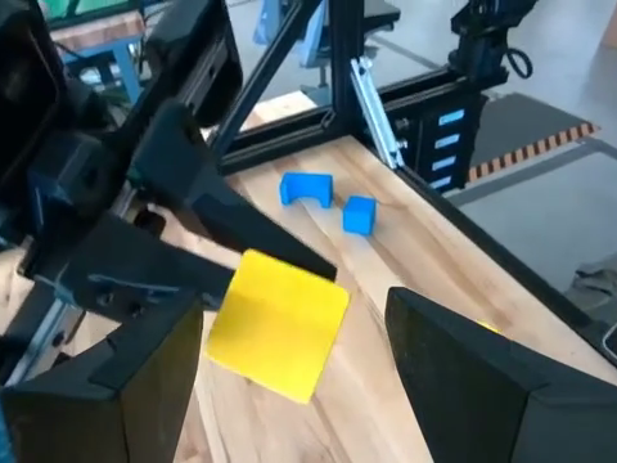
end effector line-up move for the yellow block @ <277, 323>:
left 0.7 centimetres; down 0.0 centimetres
